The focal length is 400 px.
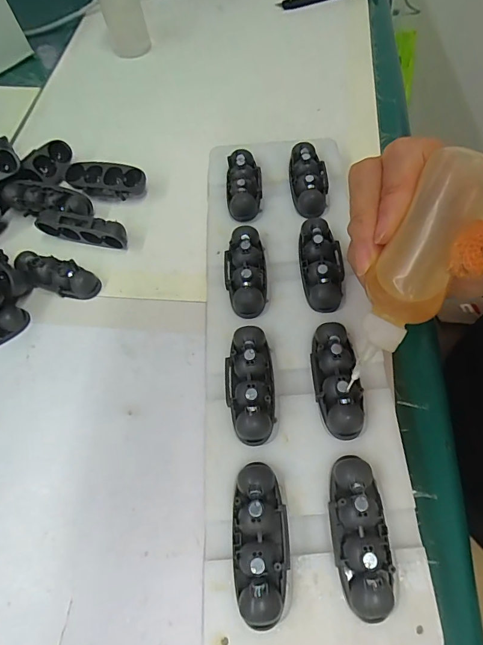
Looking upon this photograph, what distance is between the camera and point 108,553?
0.685 ft

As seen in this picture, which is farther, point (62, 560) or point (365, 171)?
point (62, 560)

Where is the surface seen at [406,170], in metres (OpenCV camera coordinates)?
(0.072, -0.066, 0.170)

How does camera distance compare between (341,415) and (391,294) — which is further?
(341,415)

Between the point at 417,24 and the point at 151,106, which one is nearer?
the point at 151,106

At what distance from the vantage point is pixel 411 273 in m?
0.16

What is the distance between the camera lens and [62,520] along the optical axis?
8.57 inches

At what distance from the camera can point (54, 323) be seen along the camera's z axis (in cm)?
27.6

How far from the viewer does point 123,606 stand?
0.20 metres

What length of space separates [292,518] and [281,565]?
2.1cm

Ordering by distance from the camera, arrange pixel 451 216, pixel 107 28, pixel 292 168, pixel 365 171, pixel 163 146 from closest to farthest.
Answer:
1. pixel 451 216
2. pixel 365 171
3. pixel 292 168
4. pixel 163 146
5. pixel 107 28

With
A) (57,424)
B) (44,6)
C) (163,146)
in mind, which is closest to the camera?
(57,424)

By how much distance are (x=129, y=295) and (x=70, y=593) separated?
0.17 m

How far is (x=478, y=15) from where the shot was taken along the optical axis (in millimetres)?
773

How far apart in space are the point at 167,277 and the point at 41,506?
0.15 meters

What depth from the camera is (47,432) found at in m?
0.24

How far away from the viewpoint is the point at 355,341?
0.23 meters

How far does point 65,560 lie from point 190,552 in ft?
0.20

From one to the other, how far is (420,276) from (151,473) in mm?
170

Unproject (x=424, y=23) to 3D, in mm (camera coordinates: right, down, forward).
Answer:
(369, -604, 782)

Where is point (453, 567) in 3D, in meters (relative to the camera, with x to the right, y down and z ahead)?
(0.104, 0.119, 0.194)

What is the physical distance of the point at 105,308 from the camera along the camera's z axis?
278 millimetres
